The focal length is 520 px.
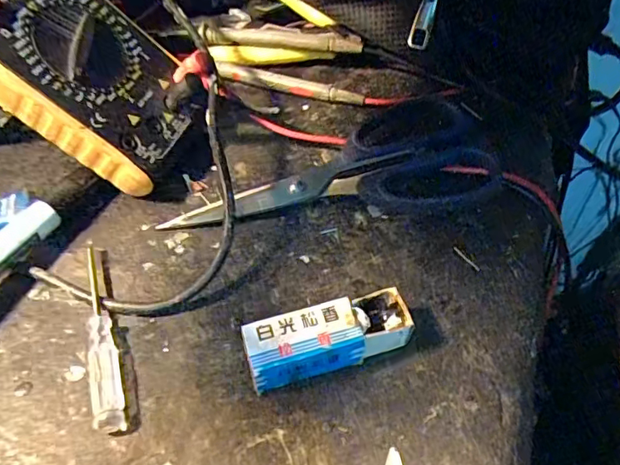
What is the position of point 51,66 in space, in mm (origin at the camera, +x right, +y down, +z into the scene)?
(-119, -77, 251)

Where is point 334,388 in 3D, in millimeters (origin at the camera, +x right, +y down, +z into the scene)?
(11, 65, 215)

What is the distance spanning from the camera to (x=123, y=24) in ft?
0.935

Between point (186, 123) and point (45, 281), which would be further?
point (186, 123)

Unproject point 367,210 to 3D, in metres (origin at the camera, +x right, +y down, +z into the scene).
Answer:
(0.031, -0.012, 0.277)

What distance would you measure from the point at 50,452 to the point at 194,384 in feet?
0.181

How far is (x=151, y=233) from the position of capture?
0.267 metres

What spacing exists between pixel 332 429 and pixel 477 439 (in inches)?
2.26

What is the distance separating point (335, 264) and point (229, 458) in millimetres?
101

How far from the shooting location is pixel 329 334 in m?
0.209

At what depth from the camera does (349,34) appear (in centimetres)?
34.8

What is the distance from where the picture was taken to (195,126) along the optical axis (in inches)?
11.45

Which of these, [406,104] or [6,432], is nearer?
[6,432]

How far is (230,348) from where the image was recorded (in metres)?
0.227

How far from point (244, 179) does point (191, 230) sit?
0.146ft

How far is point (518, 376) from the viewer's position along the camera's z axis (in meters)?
0.221

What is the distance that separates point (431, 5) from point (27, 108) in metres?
0.227

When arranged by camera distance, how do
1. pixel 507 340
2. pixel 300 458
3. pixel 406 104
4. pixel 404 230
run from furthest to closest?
pixel 406 104 → pixel 404 230 → pixel 507 340 → pixel 300 458

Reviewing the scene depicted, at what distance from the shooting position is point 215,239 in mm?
265

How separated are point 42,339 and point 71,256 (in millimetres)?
44

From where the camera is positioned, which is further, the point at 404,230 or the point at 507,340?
the point at 404,230

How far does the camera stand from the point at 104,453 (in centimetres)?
19.9

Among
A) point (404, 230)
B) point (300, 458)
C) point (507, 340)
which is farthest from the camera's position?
point (404, 230)
